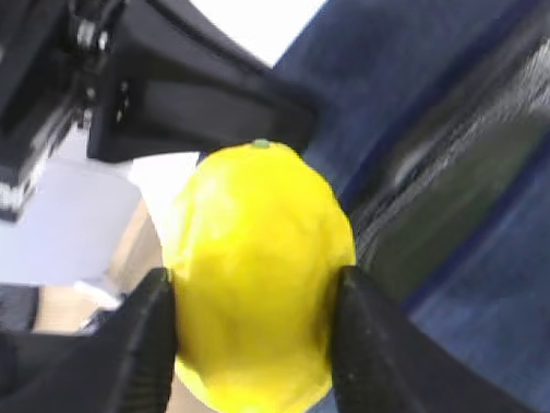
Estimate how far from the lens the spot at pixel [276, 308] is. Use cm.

11.1 centimeters

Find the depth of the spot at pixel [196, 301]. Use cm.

11.2 centimeters

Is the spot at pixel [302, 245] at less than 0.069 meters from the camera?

Nope

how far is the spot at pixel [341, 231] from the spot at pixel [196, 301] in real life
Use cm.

3.5 centimeters

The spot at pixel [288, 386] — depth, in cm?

11.8 centimeters

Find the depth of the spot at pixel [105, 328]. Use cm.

9.0 centimeters

